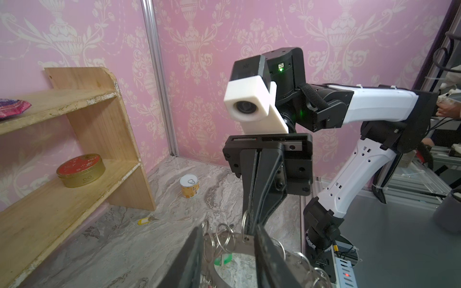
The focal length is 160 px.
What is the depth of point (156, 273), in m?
0.45
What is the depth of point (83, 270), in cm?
46.0
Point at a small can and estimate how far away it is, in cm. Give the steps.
Position in the image: (189, 180)
Opposite edges: (187, 174), (192, 196)
Apparent size = sqrt((192 - 187)**2 + (196 - 174)**2) = 23 px
Actual size ~ 9.0 cm
Depth = focal length * actual size / apparent size = 160 * 9.0 / 23 = 62.6 cm
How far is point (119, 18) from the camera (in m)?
0.60
